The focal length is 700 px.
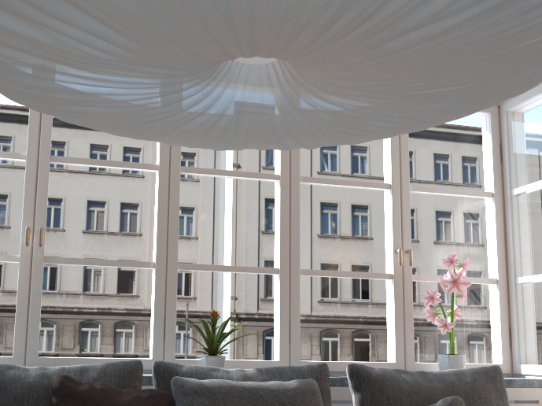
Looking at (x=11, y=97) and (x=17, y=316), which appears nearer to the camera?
(x=11, y=97)

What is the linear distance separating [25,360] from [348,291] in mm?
50589

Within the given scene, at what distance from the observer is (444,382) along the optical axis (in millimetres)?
3314

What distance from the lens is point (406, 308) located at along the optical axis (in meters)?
4.02

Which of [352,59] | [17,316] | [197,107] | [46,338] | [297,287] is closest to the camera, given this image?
[352,59]

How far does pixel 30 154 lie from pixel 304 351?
50481 millimetres

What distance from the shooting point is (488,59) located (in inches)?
51.3

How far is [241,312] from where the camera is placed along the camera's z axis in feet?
177

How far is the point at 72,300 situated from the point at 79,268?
9.03 feet

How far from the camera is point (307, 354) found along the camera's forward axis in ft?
172

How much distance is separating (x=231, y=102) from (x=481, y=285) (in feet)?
172

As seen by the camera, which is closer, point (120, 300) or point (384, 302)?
point (384, 302)

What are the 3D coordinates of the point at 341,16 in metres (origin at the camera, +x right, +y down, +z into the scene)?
(0.11, -0.29, 1.11)

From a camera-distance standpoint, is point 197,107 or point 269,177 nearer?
point 197,107

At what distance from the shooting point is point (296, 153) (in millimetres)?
3995

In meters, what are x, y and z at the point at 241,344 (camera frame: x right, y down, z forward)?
(-2.25, 10.92, 53.35)

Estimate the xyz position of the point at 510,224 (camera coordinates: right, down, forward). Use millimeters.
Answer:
(1433, 133, 4292)

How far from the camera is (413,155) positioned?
5419cm

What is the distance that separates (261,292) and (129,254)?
472 inches

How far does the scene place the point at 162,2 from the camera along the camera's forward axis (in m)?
1.06

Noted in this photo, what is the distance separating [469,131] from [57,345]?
36775mm

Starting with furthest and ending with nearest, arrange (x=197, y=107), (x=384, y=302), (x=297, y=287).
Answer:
(x=384, y=302) → (x=297, y=287) → (x=197, y=107)

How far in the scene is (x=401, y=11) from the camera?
110cm
